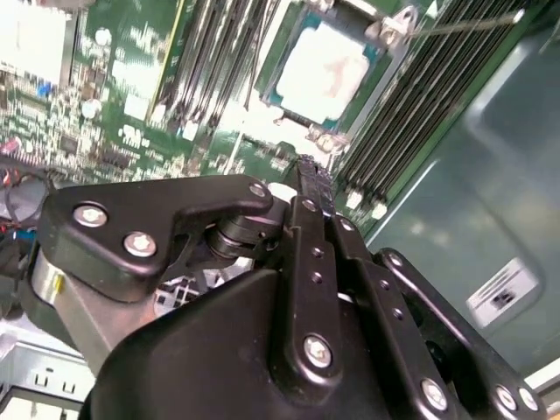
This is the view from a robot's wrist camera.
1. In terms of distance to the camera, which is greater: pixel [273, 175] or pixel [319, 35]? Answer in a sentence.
The more distant is pixel [273, 175].
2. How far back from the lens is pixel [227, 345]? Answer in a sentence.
Pixel [227, 345] sits about 6 cm away.
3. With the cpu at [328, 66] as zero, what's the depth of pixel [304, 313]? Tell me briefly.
About -13 cm.
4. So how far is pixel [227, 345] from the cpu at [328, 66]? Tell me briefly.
Estimated: 17 cm.
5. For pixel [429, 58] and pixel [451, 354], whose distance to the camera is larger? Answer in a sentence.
Pixel [429, 58] sits farther back.
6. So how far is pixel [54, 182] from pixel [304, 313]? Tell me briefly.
26 cm
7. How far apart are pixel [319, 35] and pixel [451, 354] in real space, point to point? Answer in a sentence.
I get 16 cm.
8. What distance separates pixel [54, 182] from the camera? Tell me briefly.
Somewhere near 26 cm.
